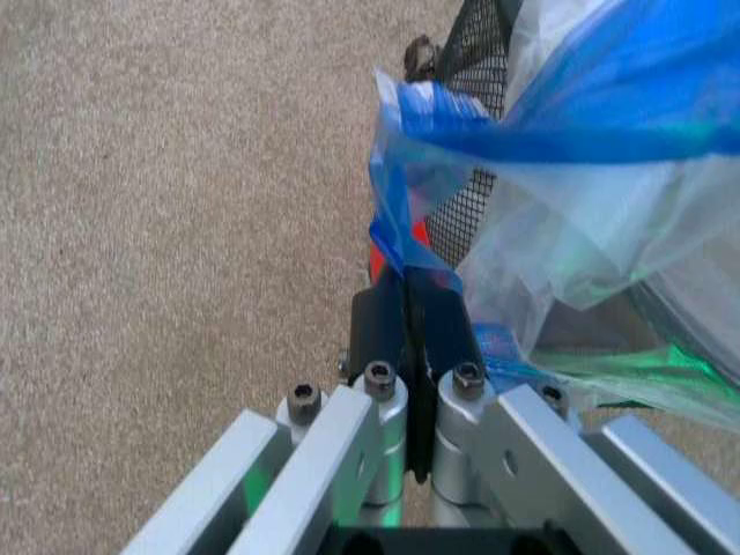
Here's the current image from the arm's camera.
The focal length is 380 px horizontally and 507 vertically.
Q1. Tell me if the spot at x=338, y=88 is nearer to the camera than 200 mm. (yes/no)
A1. no

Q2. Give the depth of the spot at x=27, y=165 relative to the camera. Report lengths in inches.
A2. The camera is 12.1 in from the spot at x=27, y=165.

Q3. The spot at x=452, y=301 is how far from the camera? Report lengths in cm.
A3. Depth: 11.2 cm.

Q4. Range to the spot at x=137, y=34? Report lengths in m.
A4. That's 0.355 m.

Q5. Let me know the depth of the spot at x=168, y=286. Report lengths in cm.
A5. About 31.7 cm.

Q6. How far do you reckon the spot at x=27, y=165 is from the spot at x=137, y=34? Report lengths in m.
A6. I'd say 0.131 m.

